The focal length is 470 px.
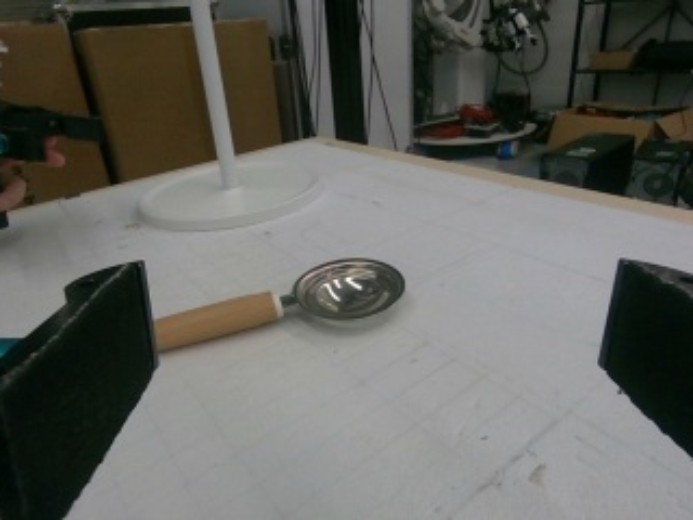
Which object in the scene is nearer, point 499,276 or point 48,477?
point 48,477

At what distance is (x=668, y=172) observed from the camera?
155.6cm

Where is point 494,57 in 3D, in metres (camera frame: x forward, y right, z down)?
(3.349, 1.042, -1.428)

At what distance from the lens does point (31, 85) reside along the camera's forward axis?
1.642m

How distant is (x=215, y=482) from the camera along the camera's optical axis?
0.624ft

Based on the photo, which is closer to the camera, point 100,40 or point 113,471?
point 113,471

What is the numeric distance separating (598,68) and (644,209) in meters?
2.907

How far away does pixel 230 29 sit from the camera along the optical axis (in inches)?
74.54

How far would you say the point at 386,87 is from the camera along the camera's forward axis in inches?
97.32

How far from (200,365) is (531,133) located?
128.19 inches

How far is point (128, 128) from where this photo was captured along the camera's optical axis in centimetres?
178.4

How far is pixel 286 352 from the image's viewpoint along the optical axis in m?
0.266

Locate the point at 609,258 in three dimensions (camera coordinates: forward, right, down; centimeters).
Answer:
(33.3, 18.2, -0.1)

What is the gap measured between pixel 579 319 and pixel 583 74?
3.385m

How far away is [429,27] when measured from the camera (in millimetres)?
2731

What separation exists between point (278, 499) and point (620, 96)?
3.470 m

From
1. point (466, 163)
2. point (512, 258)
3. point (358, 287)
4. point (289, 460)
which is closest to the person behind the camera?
point (289, 460)
